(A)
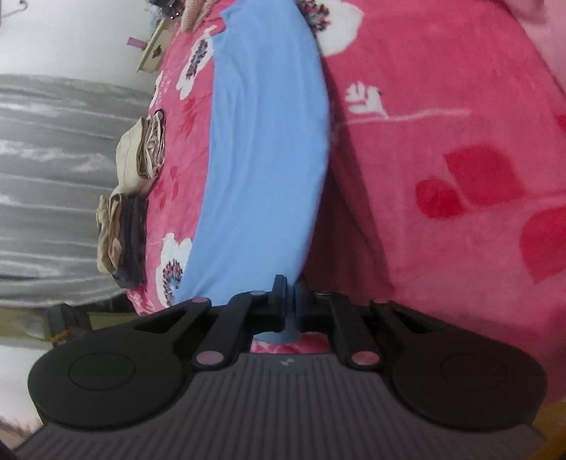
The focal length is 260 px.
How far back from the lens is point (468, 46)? 15.2cm.
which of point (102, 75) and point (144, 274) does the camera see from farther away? Point (102, 75).
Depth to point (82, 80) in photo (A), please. 144.4cm.
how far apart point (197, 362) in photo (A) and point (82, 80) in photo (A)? 248.5cm.
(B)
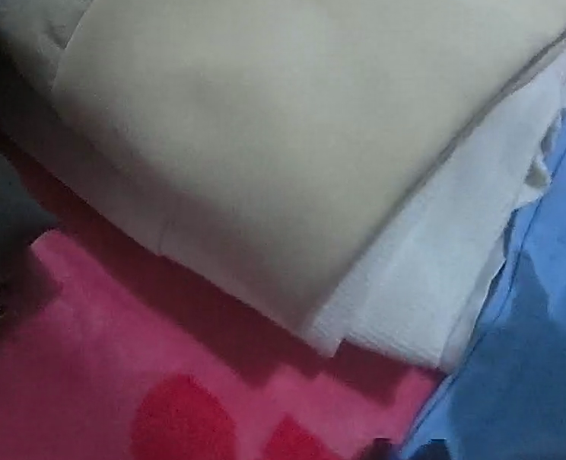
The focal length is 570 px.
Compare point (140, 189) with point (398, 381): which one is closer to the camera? Point (140, 189).
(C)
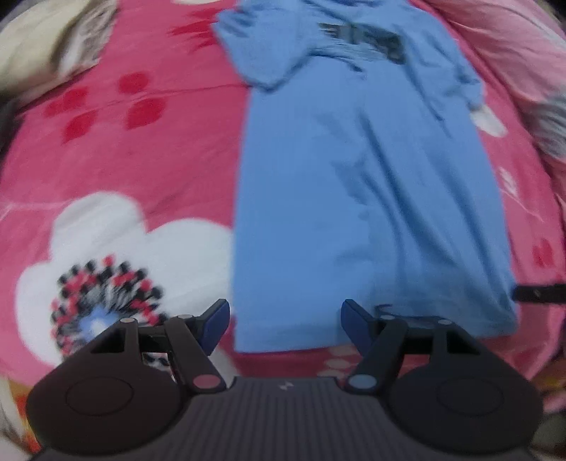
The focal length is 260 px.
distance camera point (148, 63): 24.5cm.
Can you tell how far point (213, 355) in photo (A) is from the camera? 5.7cm.
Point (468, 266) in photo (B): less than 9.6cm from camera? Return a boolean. False
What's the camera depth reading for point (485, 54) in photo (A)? 14.1cm.
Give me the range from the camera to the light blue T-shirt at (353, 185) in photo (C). 22.5cm.
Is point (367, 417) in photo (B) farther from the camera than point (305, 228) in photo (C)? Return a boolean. False
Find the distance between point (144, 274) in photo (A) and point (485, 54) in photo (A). 89.2cm.
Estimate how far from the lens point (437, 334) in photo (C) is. 7.8cm.
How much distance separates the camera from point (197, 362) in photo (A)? 5.4cm.
